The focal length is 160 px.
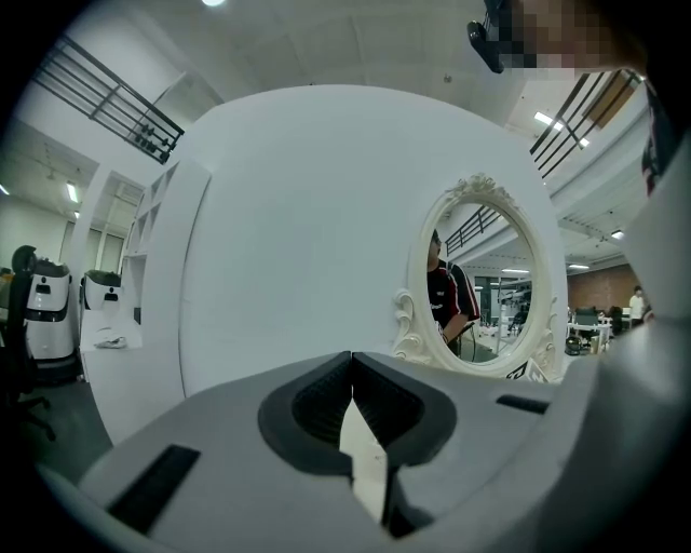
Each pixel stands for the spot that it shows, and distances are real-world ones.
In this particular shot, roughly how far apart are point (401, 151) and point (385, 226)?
34.0cm

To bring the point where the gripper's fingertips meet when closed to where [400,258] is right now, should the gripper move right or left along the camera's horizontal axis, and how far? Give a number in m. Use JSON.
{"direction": "right", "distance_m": 0.156}

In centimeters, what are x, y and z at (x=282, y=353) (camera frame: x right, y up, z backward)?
(-24.9, -30.2, -55.8)

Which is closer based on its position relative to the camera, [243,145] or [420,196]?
[420,196]

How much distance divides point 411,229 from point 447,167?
1.008 ft

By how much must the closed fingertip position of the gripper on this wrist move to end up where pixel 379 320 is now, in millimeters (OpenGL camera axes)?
(91, -91, -386)

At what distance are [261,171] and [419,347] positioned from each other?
1046mm

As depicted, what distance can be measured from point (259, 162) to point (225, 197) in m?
0.284

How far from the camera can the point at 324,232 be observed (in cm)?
57.3

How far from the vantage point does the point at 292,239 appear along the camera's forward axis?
606 millimetres

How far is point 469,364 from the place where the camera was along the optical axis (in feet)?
1.321

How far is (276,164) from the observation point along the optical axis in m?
0.694

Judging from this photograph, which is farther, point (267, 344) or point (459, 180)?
point (267, 344)

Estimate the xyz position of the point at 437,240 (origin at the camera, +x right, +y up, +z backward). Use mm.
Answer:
(295, 112, -489)

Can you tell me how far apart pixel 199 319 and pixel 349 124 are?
1272 millimetres

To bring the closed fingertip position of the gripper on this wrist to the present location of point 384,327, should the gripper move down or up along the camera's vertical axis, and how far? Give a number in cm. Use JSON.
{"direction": "down", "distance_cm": 11.5}

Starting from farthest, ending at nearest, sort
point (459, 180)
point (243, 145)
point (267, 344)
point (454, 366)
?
point (243, 145), point (267, 344), point (459, 180), point (454, 366)

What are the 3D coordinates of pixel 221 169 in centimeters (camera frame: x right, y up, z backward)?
(-86.2, 72.2, -83.2)

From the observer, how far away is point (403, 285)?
48.6cm

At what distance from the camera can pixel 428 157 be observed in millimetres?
514

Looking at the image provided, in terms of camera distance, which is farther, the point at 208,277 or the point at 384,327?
the point at 208,277

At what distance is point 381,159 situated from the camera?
55.3cm

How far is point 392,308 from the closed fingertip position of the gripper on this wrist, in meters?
0.405

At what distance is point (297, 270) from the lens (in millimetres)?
583

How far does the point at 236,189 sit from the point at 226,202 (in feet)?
0.320

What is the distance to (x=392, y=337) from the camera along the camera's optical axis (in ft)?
1.573

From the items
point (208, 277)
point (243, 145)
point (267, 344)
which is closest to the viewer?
point (267, 344)
